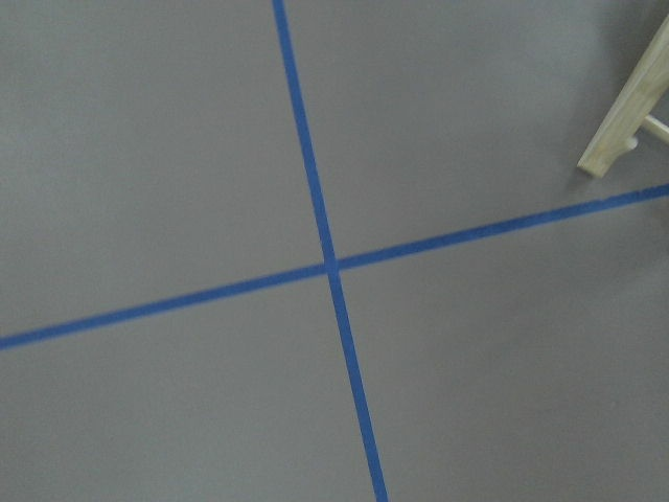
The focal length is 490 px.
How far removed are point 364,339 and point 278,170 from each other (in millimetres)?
159

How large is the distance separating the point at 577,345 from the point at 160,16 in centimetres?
45.1

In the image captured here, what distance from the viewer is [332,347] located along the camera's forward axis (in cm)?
40.4

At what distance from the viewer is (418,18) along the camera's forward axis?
0.420m

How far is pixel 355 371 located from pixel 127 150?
0.885 ft

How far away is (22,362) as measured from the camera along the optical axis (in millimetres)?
407

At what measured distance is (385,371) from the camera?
402mm

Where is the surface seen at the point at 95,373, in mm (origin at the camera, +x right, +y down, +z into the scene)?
(-200, 100, 405)

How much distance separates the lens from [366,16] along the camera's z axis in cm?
42.1

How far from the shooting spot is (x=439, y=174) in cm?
41.1

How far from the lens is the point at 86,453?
0.402 metres

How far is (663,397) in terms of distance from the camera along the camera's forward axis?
15.64 inches

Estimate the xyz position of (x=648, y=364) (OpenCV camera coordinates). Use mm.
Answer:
(258, 91, 399)

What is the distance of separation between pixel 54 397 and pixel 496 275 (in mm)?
382

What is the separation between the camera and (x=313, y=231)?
1.343 feet

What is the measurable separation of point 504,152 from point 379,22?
155mm

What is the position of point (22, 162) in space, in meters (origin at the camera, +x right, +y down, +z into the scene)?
(-0.268, -0.078, 0.416)

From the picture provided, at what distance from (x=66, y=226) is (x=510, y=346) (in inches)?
15.22
